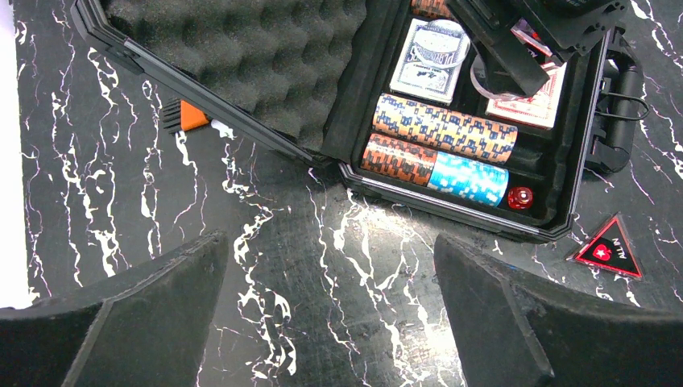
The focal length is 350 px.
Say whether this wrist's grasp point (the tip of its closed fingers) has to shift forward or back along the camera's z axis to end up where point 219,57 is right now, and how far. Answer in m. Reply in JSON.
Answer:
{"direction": "forward", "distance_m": 0.109}

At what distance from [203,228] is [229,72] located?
186 mm

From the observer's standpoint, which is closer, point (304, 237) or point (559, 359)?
point (559, 359)

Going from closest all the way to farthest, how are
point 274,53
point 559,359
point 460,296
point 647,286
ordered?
point 559,359 < point 460,296 < point 274,53 < point 647,286

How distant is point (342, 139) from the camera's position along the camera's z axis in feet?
1.071

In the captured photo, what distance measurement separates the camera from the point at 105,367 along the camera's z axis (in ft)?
0.232

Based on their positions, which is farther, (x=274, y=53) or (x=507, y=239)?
(x=507, y=239)

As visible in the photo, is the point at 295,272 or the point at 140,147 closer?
the point at 295,272

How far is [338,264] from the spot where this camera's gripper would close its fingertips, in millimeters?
218

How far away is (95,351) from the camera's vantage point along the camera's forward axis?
6.8cm

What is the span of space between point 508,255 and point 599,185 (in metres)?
0.121

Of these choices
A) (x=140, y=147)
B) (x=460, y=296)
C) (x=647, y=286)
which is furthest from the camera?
(x=140, y=147)

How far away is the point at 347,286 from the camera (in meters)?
0.355

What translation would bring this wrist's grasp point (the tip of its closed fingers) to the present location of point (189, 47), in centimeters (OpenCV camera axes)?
(-10.1, -12.4, 9.7)

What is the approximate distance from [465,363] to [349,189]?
0.263 meters

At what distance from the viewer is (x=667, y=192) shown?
0.345m

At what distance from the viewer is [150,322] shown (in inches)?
3.46

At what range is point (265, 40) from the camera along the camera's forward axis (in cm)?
28.5

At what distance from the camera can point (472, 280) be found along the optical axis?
0.109 meters

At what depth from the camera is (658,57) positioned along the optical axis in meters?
0.378

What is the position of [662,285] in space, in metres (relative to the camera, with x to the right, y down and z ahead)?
(0.311, 0.084, 0.326)

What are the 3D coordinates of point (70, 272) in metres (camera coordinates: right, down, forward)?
(-0.297, 0.085, 0.386)

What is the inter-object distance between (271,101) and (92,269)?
28.6 centimetres

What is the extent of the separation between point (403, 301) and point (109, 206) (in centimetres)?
34.7

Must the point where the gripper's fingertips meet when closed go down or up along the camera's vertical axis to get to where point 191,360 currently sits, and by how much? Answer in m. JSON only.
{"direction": "down", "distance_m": 0.036}

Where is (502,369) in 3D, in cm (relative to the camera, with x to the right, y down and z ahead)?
(4.3, 4.5, 8.9)

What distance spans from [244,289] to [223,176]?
0.419 feet
